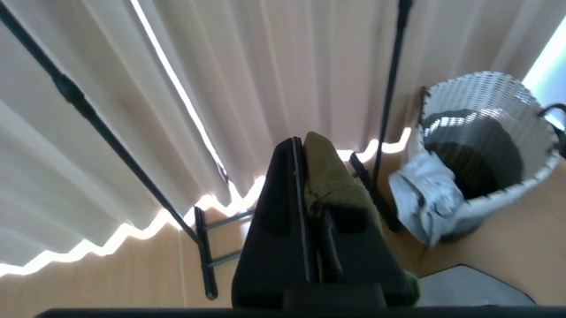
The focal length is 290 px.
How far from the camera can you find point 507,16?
94.7 cm

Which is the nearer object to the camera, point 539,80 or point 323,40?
point 323,40

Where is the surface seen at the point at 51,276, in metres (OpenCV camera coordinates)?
(-0.958, 0.506, 1.221)

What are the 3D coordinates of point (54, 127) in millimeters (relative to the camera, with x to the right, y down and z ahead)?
(-604, -79, 781)

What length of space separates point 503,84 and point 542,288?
652mm

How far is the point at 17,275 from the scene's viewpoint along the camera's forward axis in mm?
1249

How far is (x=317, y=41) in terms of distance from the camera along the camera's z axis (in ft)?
2.674

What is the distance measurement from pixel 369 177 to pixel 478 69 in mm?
580

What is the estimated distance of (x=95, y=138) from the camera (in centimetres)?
87.2

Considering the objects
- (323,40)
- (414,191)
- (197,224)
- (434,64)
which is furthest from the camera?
(197,224)

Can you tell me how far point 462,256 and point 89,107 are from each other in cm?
118.2

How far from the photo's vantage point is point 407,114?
1.177 m

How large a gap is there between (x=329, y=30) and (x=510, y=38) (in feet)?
2.379

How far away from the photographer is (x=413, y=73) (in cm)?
101.4

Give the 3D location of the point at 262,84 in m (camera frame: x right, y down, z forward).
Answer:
(-0.052, -0.218, 0.871)

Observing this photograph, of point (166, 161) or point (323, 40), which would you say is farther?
point (166, 161)

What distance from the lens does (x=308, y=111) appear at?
1.014m

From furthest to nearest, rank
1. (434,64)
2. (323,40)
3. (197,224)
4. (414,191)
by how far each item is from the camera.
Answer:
(197,224)
(434,64)
(323,40)
(414,191)

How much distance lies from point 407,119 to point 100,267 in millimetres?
1418

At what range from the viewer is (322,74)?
910 millimetres

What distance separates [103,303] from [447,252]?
1.297m

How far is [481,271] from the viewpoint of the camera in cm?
95.6

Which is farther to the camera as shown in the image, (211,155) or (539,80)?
(539,80)
